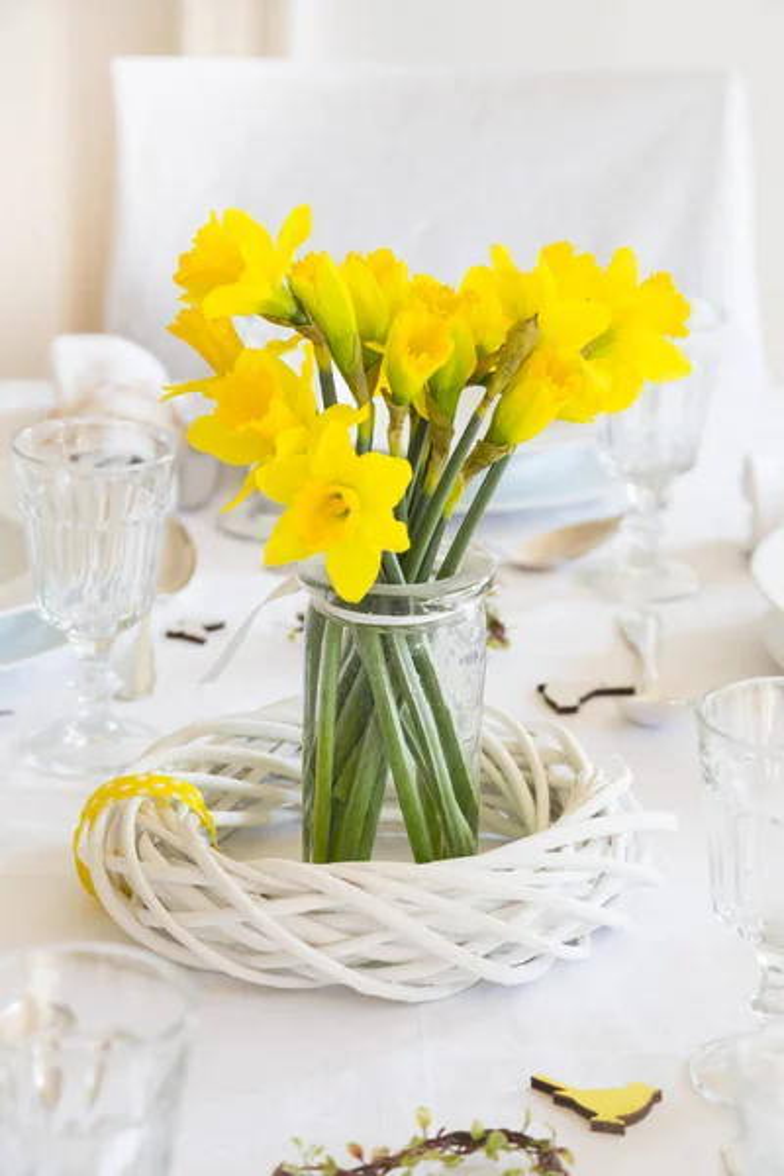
Question: When you look at this photo, can you tell me which of the two, the wine glass at x=93, y=567 or the white wicker wreath, is positioned farther away from the camera that took it?
(A) the white wicker wreath
(B) the wine glass
Answer: B

Question: nearer the camera? pixel x=89, y=349 or the daffodil bouquet
(A) pixel x=89, y=349
(B) the daffodil bouquet
Answer: B

Question: What distance is the textured glass jar from the camera at?
(A) 0.61 m
(B) 1.13 m
Answer: B

Question: How much distance separates the camera from the cutlery at x=165, y=587?
(A) 1.55 m
(B) 2.55 m
(C) 4.19 m
Answer: A

Question: Depth to pixel x=234, y=757, please.
(A) 2.40 m
(B) 0.65 m
(C) 0.34 m
(D) 1.25 m
Answer: D

Question: If you stretched a string from the textured glass jar at x=394, y=712 straight to the wine glass at x=93, y=567, how long would it be?
(A) 0.12 m
(B) 0.27 m
(C) 0.08 m
(D) 0.18 m
Answer: B

